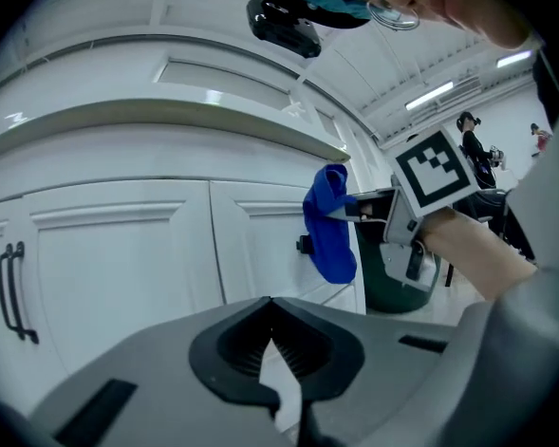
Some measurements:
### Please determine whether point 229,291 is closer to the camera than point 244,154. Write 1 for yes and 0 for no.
1

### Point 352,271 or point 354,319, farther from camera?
Point 352,271

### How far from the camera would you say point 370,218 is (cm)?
~16.1 centimeters

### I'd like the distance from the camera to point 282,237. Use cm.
~23.4 centimeters

